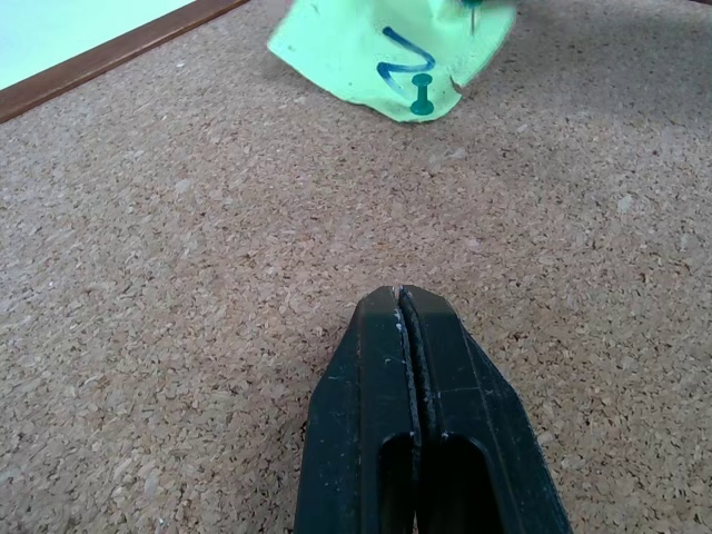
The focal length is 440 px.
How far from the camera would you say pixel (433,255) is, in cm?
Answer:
11.7 cm
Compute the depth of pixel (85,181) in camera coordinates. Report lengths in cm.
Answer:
14.0 cm
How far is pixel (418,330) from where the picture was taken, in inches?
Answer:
3.1 in
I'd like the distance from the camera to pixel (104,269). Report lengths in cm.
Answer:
11.9 cm
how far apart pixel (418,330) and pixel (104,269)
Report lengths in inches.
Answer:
3.5 in
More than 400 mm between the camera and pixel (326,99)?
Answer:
nope
